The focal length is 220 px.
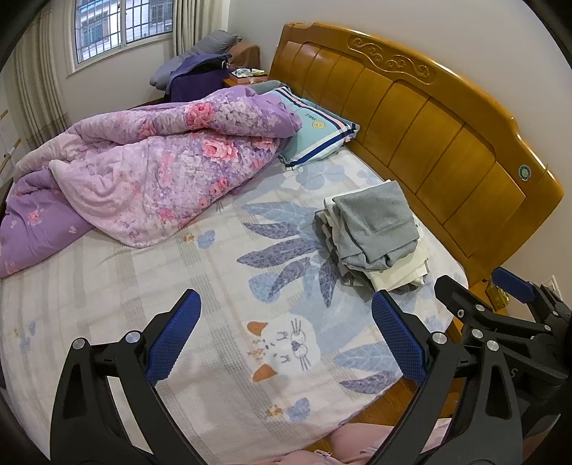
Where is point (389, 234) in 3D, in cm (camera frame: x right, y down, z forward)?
(28.7, 0.7, 56.7)

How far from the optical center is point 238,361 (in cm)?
45.6

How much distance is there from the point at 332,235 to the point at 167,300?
0.504m

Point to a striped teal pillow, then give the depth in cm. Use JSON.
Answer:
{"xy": [315, 132], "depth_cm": 89.7}

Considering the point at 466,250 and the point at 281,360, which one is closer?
the point at 281,360

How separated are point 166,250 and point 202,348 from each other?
1.038 feet

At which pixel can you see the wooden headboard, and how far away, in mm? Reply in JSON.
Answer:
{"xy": [447, 125], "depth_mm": 573}

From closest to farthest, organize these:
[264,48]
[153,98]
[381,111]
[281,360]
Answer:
[281,360]
[381,111]
[264,48]
[153,98]

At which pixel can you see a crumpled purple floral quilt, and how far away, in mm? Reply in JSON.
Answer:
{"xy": [143, 172], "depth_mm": 611}

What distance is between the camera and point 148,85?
185.1 cm

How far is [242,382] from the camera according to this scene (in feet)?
1.398

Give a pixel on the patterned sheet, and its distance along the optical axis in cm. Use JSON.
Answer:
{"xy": [215, 286], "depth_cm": 56.2}

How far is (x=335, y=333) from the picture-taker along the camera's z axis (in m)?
0.530

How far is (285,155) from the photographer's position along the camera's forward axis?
0.885 m

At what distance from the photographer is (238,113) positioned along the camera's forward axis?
0.628 metres

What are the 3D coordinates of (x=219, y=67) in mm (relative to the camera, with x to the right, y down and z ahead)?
(-586, -1419, 1449)

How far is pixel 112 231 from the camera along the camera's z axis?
55.9 cm

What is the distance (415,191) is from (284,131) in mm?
570

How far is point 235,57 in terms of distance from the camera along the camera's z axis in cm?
149.3

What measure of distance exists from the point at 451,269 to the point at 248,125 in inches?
35.48

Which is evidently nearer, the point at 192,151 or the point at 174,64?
the point at 192,151
